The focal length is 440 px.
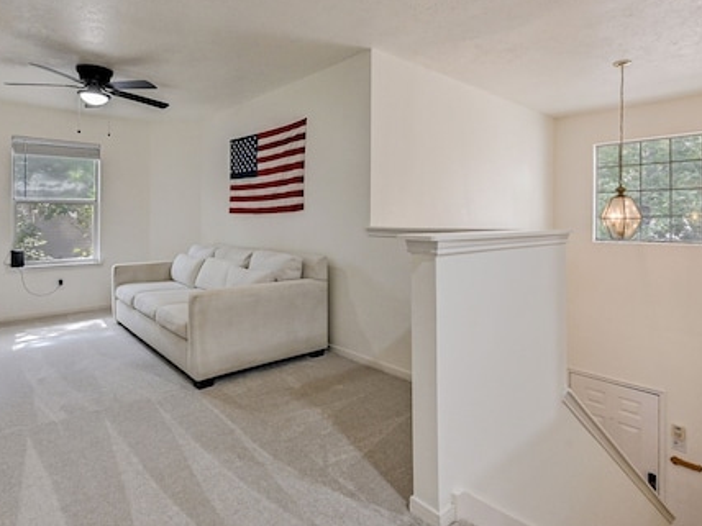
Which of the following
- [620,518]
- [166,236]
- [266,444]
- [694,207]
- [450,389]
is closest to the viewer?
[450,389]

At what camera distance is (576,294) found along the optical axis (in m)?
5.37

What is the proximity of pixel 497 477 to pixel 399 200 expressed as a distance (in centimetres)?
217

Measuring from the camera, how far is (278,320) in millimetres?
3469

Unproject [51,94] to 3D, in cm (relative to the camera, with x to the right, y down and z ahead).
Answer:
(-312, -177, 440)

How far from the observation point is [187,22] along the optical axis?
2.84 meters

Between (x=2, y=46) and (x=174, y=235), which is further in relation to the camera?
(x=174, y=235)

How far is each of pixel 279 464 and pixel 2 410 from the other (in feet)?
6.05

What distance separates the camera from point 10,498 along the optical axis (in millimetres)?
1876

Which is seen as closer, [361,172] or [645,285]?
[361,172]

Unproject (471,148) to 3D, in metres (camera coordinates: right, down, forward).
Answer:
(1.21, -1.17, 4.37)

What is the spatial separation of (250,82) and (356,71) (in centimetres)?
127

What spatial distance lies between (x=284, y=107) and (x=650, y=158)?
408 centimetres

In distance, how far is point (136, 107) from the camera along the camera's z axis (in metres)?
4.95

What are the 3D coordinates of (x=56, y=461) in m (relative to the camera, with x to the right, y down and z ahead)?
(-1.42, 0.95, 2.16)

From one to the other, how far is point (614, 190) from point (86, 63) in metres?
5.66

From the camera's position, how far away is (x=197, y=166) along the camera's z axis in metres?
6.01

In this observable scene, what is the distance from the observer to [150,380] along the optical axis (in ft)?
10.5

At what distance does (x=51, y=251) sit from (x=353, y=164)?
4044mm

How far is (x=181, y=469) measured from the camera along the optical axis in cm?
212

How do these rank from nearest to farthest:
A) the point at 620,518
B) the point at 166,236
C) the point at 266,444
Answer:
the point at 266,444 → the point at 620,518 → the point at 166,236

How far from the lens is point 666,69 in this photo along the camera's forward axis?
3.72 meters

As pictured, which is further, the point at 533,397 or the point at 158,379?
the point at 158,379
